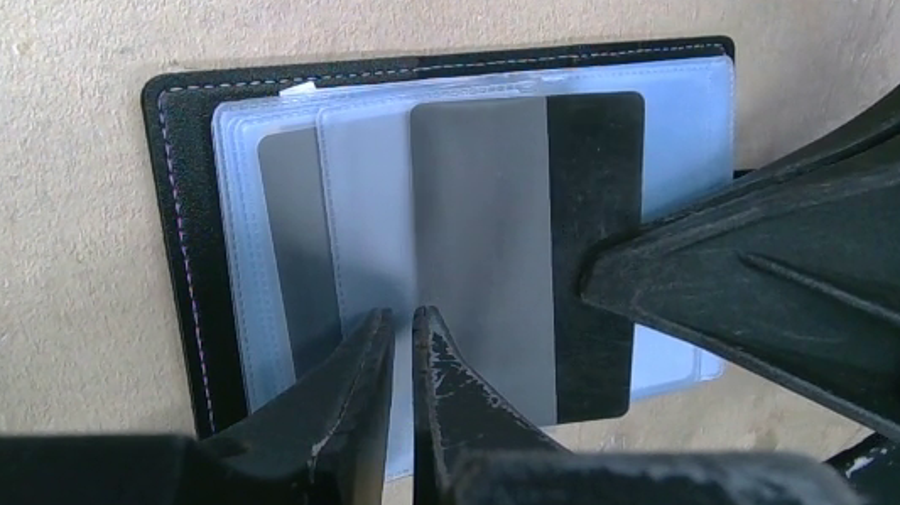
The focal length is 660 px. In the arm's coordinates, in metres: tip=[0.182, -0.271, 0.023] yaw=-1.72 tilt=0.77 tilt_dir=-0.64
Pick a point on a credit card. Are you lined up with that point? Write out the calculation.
Credit card: at (478, 240)
Where the gripper would land if lowered straight down: (380, 305)
Offset right in the picture ≈ 0.020 m
Offset up in the picture ≈ 0.017 m
Picture right, in the arm's axes = (cos(yaw), sin(yaw)) = (cos(-1.72), sin(-1.72)) = (-0.149, -0.989)
Picture up, in the arm's axes = (-sin(yaw), cos(yaw)) = (0.989, -0.149)
Move = offset right * picture right + offset up * picture up = 0.020 * (-0.149, -0.989) + 0.017 * (0.989, -0.149) = (0.014, -0.022) m
Target = tip + move = (0.182, -0.271) + (0.014, -0.022) = (0.196, -0.293) m
Length of the move = sqrt(0.014^2 + (-0.022)^2) = 0.026 m
Lined up (within 0.02 m)? 0.026 >= 0.02, so no
